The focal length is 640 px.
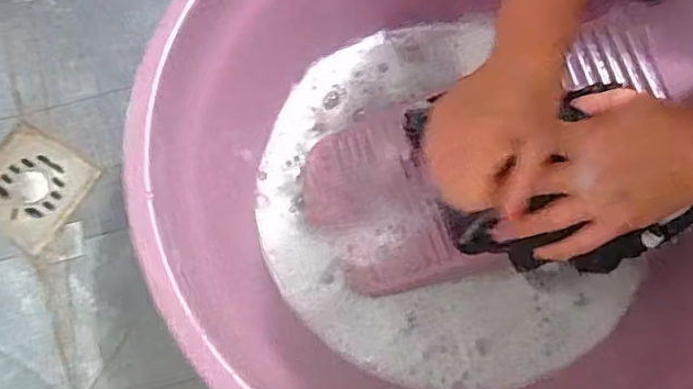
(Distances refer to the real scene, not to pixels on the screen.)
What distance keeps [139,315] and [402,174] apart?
0.866 ft

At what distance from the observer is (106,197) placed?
1.992ft

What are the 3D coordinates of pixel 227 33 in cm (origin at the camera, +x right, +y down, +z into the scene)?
(-9.7, -13.1, 50.6)

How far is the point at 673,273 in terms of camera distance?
1.765 feet

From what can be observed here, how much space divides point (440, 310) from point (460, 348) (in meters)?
0.034

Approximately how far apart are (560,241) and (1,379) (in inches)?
18.83

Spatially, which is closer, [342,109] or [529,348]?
[529,348]

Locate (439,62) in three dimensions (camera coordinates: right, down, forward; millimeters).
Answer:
(90, -129, 611)

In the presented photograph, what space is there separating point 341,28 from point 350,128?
103mm

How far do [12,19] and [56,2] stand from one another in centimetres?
4.8

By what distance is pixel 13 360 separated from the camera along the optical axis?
560 millimetres

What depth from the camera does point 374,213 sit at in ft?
1.801

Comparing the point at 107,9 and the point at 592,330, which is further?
the point at 107,9

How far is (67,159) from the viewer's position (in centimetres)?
61.9

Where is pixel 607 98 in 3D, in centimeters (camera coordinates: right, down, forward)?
(18.9, -7.1, 46.1)

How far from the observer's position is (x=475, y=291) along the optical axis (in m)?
0.549

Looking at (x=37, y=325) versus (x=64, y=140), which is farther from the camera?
(x=64, y=140)

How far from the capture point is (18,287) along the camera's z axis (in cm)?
57.9

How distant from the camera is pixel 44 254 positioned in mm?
590

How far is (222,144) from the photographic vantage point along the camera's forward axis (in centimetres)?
52.2

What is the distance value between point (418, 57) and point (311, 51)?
10.5 centimetres
